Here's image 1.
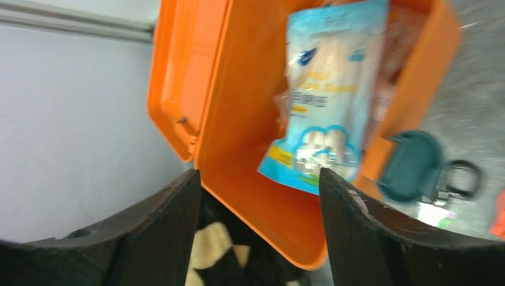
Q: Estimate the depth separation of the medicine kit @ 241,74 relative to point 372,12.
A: 0.04 meters
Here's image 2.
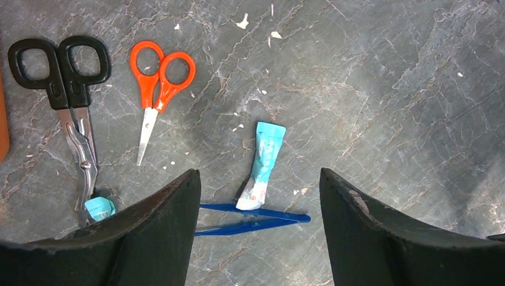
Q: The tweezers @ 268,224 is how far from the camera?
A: 0.25 meters
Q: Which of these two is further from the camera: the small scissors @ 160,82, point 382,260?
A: The small scissors @ 160,82
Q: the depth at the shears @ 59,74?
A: 0.20 meters
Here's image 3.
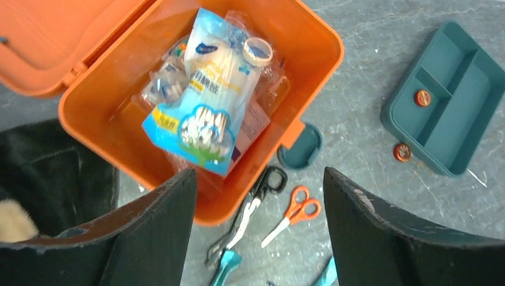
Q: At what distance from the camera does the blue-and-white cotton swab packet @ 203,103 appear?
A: 0.29 meters
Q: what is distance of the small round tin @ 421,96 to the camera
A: 0.44 meters
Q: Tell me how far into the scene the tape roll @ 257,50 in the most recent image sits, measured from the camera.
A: 0.34 meters
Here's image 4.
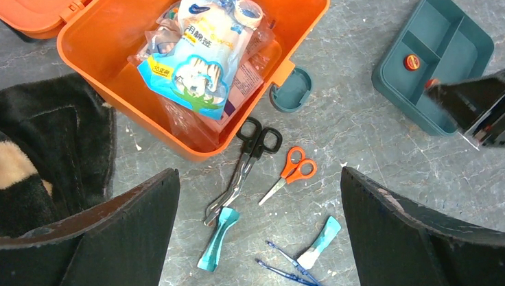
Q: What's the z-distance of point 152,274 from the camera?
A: 0.11 meters
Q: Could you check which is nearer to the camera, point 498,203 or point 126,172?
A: Point 126,172
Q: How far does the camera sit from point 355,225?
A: 0.12 meters
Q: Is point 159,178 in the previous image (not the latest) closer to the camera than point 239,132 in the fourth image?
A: Yes
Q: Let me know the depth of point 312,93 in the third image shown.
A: 0.27 meters
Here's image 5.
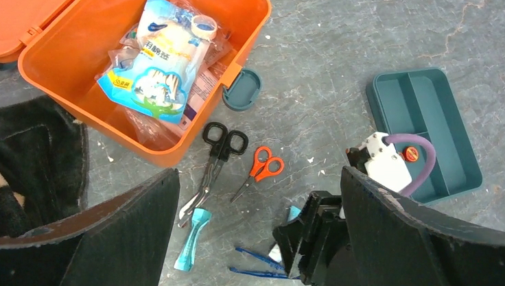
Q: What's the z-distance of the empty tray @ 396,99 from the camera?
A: 0.49 meters
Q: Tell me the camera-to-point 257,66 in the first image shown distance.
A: 0.30 meters
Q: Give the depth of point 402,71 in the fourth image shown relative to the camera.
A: 0.46 meters
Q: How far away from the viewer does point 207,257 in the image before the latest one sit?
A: 0.35 meters
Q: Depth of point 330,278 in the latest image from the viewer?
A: 0.27 meters
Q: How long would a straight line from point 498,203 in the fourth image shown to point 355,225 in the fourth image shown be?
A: 0.50 meters
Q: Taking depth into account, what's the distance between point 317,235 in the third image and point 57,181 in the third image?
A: 0.31 meters
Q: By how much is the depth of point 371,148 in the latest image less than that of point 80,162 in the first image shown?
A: 0.22 meters
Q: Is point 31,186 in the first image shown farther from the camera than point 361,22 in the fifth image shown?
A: No
